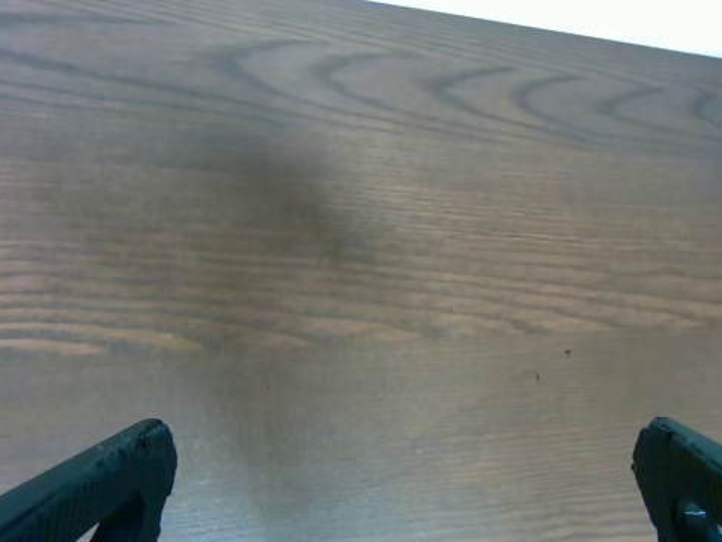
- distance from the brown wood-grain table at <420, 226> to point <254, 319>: 15.6 centimetres
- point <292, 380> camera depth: 35.3 centimetres
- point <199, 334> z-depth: 35.2 centimetres
